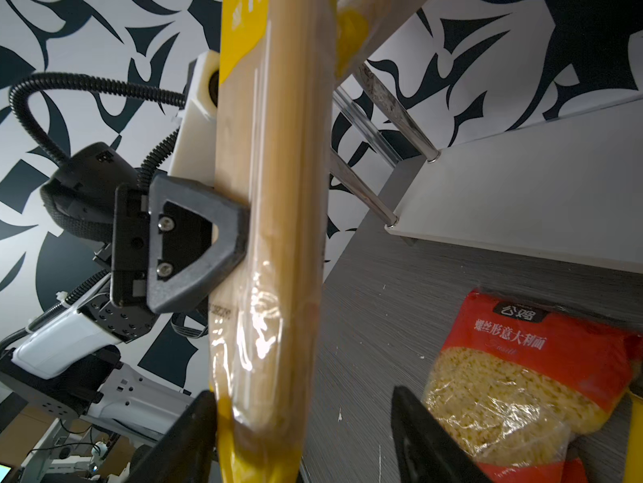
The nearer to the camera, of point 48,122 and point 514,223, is point 514,223.
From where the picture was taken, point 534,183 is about 37.1 centimeters away.
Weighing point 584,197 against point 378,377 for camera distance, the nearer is point 584,197.
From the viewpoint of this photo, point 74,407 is 34.7 centimeters away.
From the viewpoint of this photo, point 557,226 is 31.6 centimeters away.
